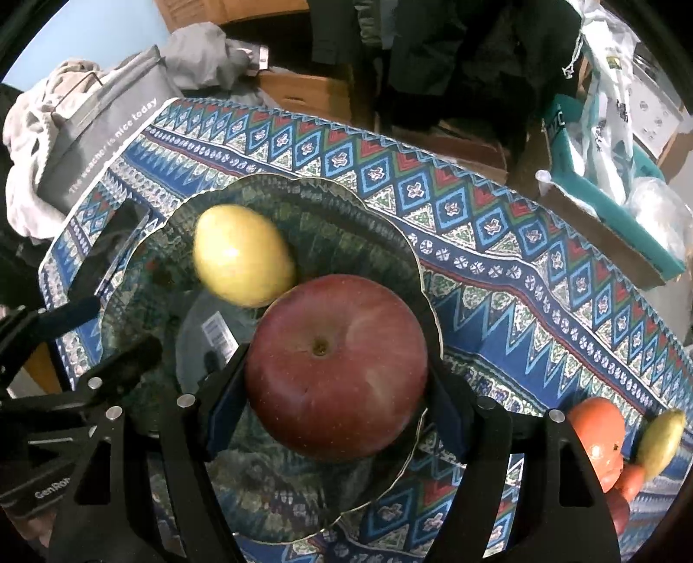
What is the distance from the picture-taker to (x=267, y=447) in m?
0.155

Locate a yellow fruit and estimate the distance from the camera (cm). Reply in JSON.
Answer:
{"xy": [243, 256], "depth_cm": 14.9}

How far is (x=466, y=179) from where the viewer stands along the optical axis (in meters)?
0.196

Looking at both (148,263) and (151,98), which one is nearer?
(148,263)

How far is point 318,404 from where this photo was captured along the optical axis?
7.5 cm

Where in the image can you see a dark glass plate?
[182, 208]

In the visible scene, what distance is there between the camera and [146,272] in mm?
193

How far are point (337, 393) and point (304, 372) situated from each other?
12 mm

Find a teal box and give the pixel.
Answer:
(615,208)

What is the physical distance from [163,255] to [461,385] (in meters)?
0.236

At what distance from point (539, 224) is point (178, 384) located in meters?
0.314

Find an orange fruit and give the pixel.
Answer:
(600,433)

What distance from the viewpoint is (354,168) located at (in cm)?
22.2

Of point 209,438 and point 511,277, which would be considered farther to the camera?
point 511,277

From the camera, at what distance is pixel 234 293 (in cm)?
15.7

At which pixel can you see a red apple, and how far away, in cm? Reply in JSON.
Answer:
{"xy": [338, 368], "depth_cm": 7.9}

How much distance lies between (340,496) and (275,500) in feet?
0.157

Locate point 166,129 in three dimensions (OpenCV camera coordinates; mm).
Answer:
(-269, -240, 312)

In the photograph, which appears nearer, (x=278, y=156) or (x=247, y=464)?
(x=247, y=464)

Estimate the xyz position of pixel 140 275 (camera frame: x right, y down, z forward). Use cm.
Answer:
(-17.0, -0.4, 18.9)

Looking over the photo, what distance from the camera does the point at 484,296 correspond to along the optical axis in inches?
6.07

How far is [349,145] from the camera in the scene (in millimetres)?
226
